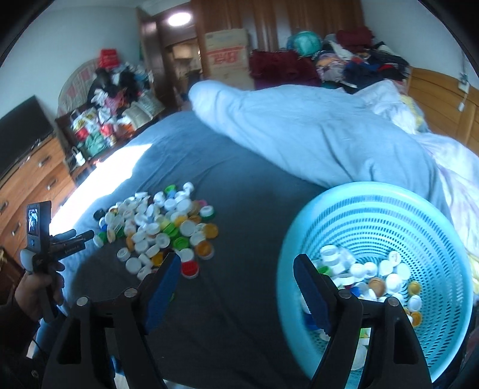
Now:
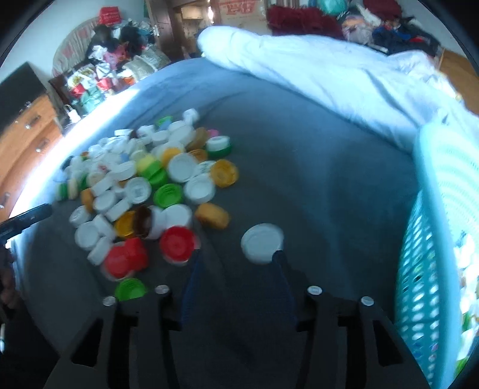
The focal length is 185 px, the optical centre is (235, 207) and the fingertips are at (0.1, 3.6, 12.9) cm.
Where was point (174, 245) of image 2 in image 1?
[187, 268]
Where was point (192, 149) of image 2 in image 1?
[191, 215]
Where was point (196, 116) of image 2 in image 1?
[192, 188]
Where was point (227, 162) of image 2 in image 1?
[212, 224]
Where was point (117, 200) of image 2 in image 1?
[150, 246]
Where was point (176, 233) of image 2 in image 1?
[187, 262]
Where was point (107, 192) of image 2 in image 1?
[142, 241]
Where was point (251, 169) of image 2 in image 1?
[226, 227]
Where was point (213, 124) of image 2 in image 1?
[203, 194]
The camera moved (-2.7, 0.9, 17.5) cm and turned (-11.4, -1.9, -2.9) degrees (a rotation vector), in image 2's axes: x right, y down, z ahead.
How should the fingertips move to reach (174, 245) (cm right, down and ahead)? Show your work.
In image 1: (187, 268)
Lens distortion: too large to triangulate
Depth: about 14.8 cm
Right of the camera: about -5.1 cm
Down from the camera: about 3.2 cm
From the fingertips = (right, down, depth) - fingertips = (-5.1, 3.2, 14.8) - (0.1, 3.6, 12.9) = (-5.2, -0.4, 1.9) cm
Would the fingertips close on that exact spot? no
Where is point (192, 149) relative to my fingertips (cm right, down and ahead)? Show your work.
In image 1: (191, 215)
Lens distortion: too large to triangulate
Depth: about 22.6 cm
Right of the camera: about -5.6 cm
Down from the camera: about -7.5 cm
From the fingertips = (right, down, depth) - fingertips = (-5.6, -7.5, 22.6) - (0.1, 3.6, 12.9) = (-5.7, -11.1, 9.7) cm
Would the fingertips close on that exact spot? no
